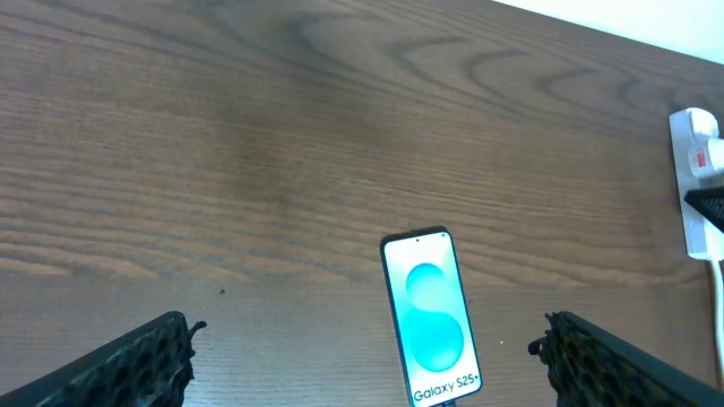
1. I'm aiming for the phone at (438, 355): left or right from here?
Right.
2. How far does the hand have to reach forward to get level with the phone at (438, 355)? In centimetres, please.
17.5cm.
